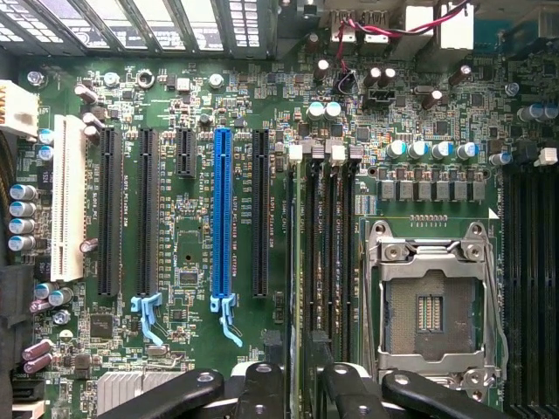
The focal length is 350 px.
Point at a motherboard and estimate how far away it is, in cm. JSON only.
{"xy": [230, 213], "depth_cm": 19.0}
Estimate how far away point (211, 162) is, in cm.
19.5
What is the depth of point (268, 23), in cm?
16.2
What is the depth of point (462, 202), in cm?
19.9
